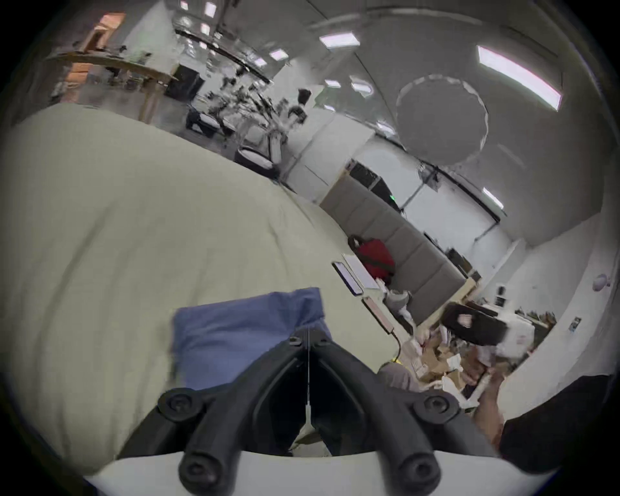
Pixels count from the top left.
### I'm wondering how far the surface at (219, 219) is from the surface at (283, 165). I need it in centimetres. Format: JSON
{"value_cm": 358.0}

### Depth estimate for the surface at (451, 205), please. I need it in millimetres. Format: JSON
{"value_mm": 5158}

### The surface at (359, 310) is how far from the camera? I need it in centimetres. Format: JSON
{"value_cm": 56.2}

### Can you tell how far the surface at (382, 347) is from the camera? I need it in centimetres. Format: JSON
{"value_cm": 47.1}

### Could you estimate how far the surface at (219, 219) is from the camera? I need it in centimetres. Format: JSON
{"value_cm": 42.3}

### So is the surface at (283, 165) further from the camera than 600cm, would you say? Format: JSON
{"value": false}

